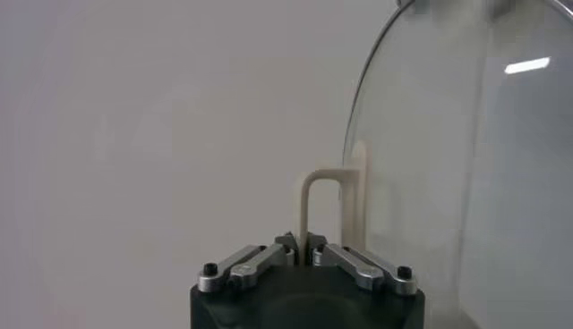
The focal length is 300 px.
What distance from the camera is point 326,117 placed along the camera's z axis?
1.931 feet

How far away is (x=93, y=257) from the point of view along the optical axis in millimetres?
666

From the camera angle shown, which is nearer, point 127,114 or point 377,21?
point 377,21

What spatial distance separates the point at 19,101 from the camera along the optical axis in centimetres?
64.4

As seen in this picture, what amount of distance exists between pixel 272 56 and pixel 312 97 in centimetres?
11.4

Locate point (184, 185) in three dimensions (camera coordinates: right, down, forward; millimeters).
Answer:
(-220, 42, 629)

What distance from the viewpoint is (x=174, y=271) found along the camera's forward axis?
2.112 ft

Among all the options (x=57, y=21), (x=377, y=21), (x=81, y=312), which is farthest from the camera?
(x=81, y=312)

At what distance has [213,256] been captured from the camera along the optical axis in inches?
24.88

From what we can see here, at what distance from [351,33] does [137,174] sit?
53.3 centimetres

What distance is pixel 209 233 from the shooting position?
2.078 ft

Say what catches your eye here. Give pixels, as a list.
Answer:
- cover (466, 160)

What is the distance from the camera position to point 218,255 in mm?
627

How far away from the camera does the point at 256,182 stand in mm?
615

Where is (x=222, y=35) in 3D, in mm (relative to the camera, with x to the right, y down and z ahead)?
(-135, -269, 605)

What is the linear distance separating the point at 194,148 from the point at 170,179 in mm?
84

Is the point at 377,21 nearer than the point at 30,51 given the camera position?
Yes

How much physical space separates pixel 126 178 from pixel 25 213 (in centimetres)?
26.4
